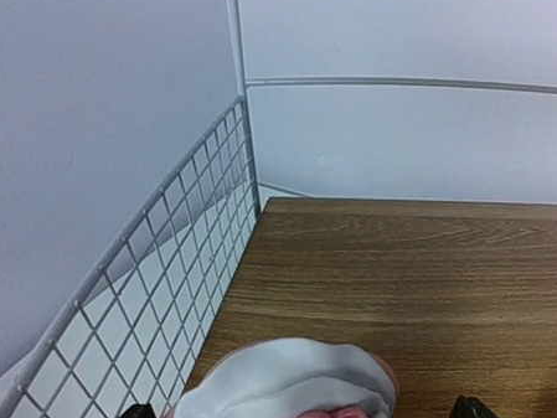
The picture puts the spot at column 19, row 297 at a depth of 47.3 centimeters.
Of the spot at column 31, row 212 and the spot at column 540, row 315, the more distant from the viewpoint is the spot at column 31, row 212.
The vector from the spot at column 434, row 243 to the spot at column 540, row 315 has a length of 6.4 centimeters.
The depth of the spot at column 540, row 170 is 49.5 centimeters.
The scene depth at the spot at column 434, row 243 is 19.6 centimeters.
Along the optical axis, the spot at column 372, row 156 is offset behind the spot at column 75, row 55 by 19.0 centimeters.
